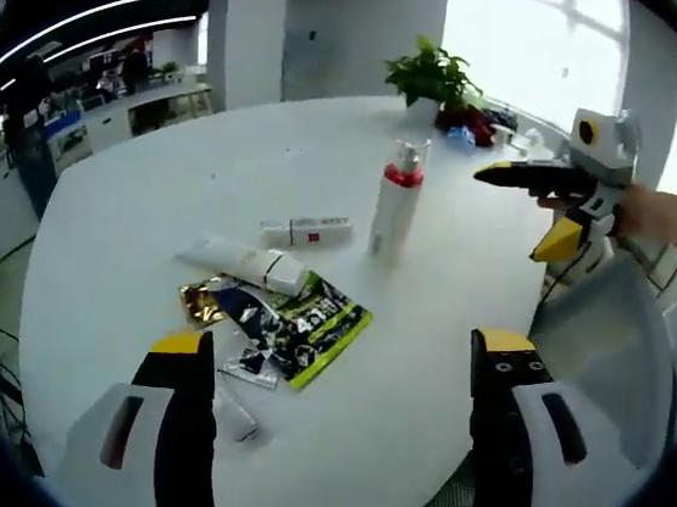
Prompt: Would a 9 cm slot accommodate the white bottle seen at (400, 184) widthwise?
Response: yes

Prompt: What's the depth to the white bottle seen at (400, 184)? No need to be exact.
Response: 10 in

